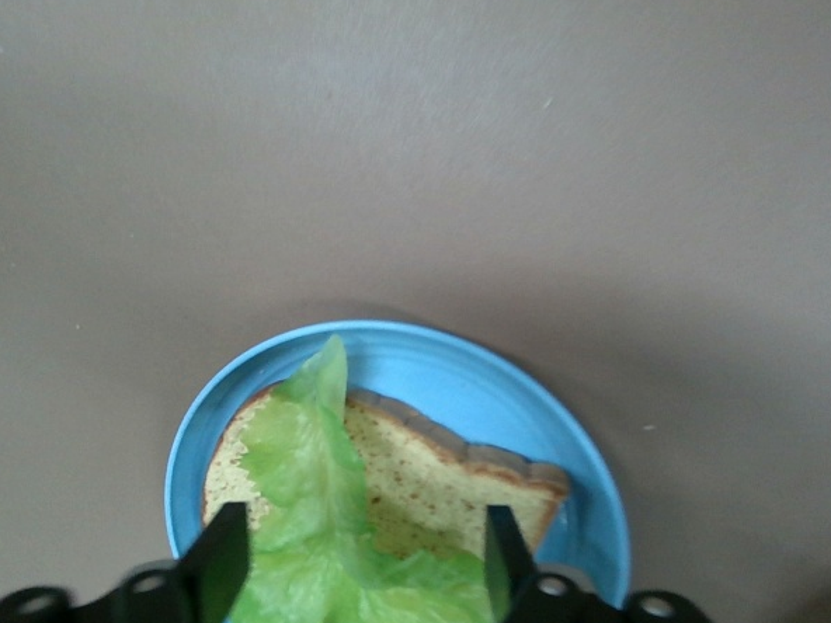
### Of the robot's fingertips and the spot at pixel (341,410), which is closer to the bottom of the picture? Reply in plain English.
The robot's fingertips are closer to the bottom edge than the spot at pixel (341,410).

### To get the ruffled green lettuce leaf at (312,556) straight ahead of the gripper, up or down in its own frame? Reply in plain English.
To aim directly at the ruffled green lettuce leaf at (312,556), the end effector must shift, in its own frame, down.

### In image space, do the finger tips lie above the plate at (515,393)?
No.

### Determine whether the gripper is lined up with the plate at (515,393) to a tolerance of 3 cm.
no

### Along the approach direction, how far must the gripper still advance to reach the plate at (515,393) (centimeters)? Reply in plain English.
The gripper's remaining advance to be level with the plate at (515,393) is 4.9 cm.

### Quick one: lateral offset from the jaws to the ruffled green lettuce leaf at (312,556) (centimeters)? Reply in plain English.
The lateral shift required before the jaws line up with the ruffled green lettuce leaf at (312,556) is 2.7 cm left.

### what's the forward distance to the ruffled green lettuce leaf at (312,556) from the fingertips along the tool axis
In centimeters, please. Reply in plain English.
Depth-wise, along the approach, the ruffled green lettuce leaf at (312,556) lies in front of the fingers by 5.1 cm.

